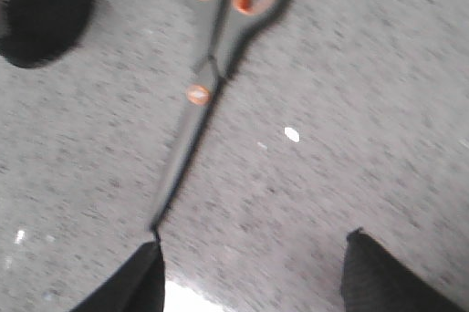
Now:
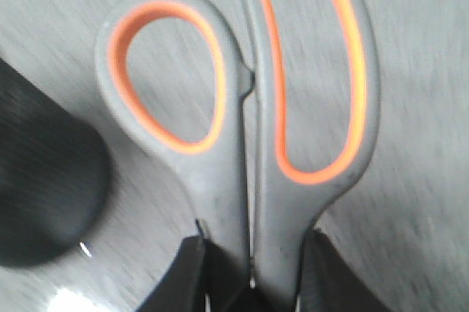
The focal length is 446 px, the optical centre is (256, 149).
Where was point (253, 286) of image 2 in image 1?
moved
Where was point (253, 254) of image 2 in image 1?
moved
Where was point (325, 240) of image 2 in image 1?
on the gripper
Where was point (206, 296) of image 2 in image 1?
on the gripper
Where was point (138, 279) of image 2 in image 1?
[111, 56]
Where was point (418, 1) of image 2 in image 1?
out of view
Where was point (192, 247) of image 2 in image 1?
on the gripper
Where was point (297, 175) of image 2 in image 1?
moved
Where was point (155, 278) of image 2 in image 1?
[123, 53]
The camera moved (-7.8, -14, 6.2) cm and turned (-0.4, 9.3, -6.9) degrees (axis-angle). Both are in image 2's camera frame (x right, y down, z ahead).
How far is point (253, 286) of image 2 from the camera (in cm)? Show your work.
Match in image 1: it moved, so can't triangulate
Depth ≈ 11.0 cm
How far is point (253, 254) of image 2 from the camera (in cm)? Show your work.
Match in image 1: it moved, so can't triangulate
Depth ≈ 10.9 cm
